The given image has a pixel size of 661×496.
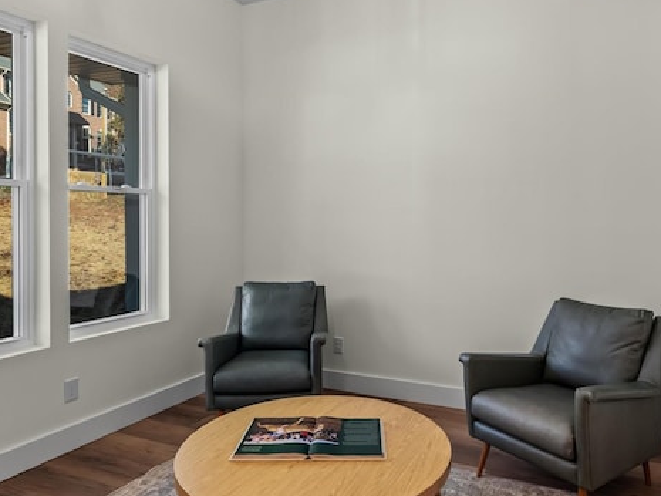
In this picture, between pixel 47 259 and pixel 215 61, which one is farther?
pixel 215 61

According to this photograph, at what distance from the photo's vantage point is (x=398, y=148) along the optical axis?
3.74 metres

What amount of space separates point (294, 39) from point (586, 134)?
7.63 ft

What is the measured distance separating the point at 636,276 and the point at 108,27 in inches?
139

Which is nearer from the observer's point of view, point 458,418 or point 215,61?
point 458,418

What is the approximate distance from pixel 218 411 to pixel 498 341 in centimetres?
186

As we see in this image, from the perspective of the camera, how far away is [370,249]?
3.92 meters

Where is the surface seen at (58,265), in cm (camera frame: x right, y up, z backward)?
(-150, -9, -310)

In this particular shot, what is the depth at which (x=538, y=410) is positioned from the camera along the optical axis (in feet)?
7.84

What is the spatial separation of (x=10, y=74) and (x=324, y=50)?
2054 millimetres

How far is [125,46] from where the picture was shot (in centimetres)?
341

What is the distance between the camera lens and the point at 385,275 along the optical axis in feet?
12.7

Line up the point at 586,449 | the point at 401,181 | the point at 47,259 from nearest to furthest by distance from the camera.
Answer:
the point at 586,449, the point at 47,259, the point at 401,181

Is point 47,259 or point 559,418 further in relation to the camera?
point 47,259

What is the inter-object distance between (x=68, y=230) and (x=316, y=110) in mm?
1905

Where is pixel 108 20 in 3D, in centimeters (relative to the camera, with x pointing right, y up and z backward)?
(-135, 140, -329)

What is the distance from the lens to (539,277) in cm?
332

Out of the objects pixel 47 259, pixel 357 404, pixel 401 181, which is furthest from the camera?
pixel 401 181

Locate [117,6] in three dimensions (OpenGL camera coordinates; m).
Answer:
(-1.32, 1.51, -3.33)

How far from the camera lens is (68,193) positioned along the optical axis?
3.22m

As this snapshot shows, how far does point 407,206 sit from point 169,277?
1.74 metres

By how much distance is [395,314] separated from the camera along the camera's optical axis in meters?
3.84

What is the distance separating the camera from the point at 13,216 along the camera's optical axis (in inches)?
118
